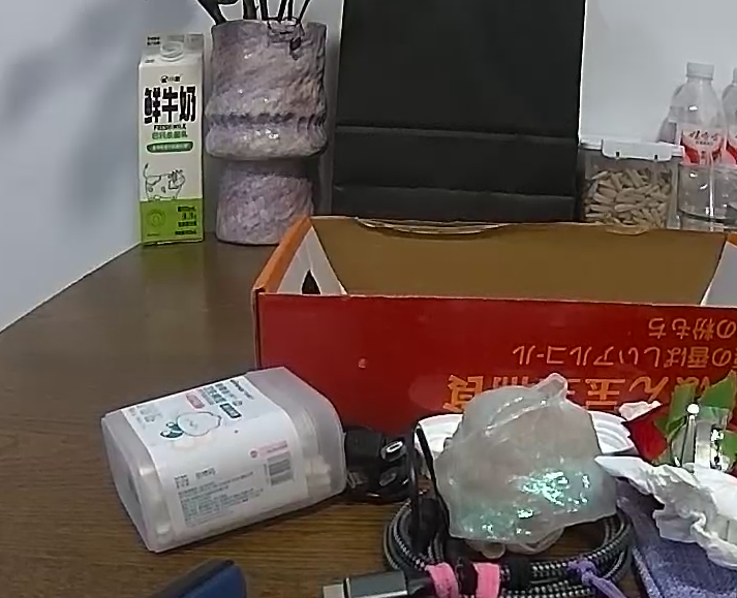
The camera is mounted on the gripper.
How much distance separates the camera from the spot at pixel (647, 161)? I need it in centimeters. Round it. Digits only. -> 78
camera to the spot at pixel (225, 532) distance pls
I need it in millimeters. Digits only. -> 289
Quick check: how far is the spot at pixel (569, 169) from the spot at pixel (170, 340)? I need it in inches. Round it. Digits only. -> 18
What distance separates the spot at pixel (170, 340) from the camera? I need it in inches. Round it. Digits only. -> 21
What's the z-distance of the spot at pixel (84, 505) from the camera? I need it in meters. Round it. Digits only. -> 0.31
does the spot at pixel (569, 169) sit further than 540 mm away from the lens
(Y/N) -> Y
